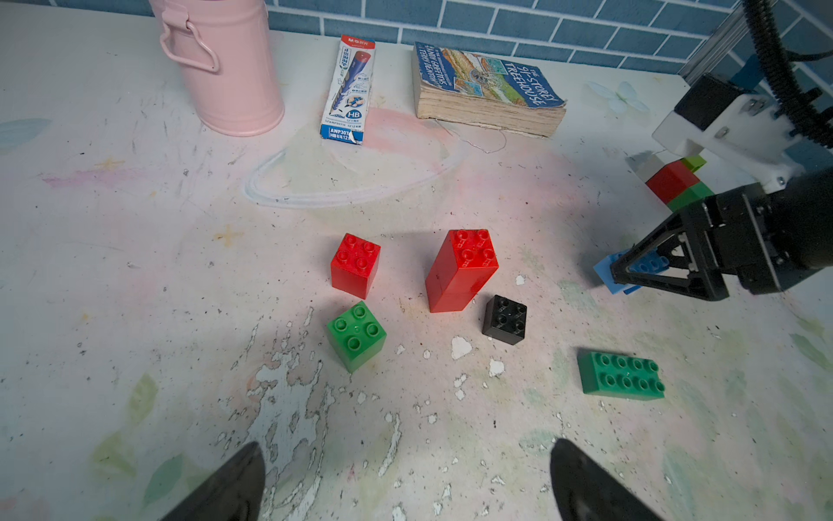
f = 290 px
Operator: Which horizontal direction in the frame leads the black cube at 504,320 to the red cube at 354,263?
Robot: left
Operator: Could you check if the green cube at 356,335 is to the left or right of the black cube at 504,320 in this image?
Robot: left
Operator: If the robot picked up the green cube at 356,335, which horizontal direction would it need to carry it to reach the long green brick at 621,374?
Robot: right
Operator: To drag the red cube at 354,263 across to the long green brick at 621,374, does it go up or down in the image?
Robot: down
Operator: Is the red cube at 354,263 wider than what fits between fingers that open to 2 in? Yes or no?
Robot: no
